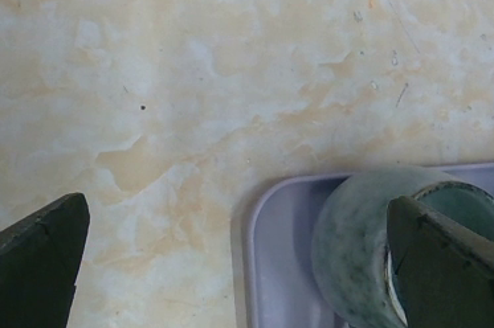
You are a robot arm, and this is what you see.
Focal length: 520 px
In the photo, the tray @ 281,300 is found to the right of the gripper.
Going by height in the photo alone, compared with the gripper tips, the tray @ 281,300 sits lower.
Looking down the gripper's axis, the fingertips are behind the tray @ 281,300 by 4.6 centimetres.
